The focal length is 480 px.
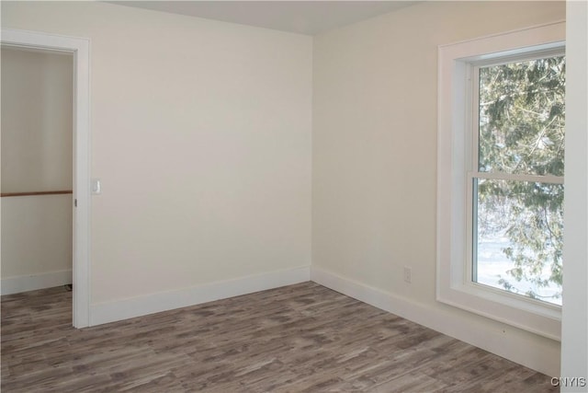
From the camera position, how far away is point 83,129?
3510 mm

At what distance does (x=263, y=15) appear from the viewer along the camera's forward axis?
3873 mm

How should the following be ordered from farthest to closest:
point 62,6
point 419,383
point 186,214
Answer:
point 186,214
point 62,6
point 419,383

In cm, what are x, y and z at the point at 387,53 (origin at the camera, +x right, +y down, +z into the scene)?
(75, -114, 385)

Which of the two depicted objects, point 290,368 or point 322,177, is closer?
point 290,368

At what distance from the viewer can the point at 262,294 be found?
439 cm

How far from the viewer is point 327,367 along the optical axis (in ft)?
9.68

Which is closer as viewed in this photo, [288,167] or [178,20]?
[178,20]

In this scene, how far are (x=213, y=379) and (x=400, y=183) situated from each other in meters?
2.02

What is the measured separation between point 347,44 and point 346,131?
2.46 feet

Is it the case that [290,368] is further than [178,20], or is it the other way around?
[178,20]

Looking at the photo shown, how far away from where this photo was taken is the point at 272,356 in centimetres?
311

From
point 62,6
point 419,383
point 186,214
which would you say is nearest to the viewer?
point 419,383

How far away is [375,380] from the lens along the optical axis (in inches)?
110

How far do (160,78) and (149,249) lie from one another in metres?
1.37

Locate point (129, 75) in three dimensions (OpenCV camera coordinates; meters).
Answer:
(-1.26, -0.93, 3.68)

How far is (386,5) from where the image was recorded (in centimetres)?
360

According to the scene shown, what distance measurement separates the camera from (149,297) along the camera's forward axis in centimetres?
388

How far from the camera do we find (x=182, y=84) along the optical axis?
3928 millimetres

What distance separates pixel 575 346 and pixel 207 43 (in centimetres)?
335

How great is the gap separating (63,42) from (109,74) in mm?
360

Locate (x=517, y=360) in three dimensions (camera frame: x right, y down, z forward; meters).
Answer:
(1.39, 1.02, 2.99)

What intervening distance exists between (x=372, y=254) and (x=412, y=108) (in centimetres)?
127
